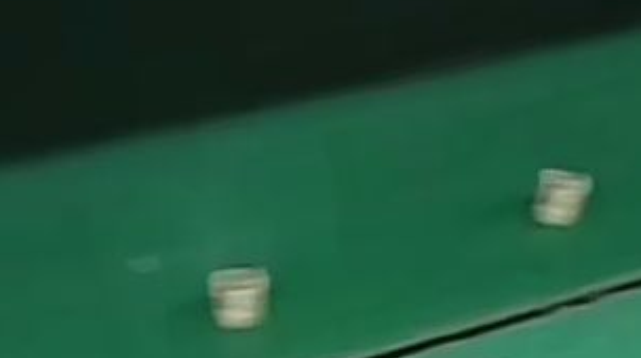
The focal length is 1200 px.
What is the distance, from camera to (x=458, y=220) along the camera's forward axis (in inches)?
23.76

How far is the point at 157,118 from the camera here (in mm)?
628

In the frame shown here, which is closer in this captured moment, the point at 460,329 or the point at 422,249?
the point at 460,329

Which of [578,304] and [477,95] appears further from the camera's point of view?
[477,95]

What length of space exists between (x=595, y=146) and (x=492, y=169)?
0.05 metres

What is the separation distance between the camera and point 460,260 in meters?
0.60

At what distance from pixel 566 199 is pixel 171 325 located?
0.569ft

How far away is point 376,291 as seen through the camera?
0.58 metres

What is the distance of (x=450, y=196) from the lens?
0.61m

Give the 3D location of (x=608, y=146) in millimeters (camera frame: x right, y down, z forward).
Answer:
(147, -17, 603)

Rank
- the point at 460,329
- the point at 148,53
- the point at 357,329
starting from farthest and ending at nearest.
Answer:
the point at 148,53
the point at 357,329
the point at 460,329

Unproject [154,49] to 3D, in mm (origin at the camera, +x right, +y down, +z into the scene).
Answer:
(-88, -69, 640)

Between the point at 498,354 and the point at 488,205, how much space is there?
5.74 inches

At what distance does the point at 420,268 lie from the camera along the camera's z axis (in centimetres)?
59.3

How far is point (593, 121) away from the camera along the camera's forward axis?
61.0cm

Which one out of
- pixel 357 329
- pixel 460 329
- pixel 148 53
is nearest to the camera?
pixel 460 329

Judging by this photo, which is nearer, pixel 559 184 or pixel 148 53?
pixel 559 184

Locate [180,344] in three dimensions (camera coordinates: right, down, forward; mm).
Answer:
(-54, 63, 463)

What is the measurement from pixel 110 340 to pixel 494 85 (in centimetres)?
26.5

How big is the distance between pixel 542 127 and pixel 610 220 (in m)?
0.06

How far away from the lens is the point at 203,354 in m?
0.47

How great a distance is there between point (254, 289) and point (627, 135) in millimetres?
240

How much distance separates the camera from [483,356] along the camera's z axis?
0.47m
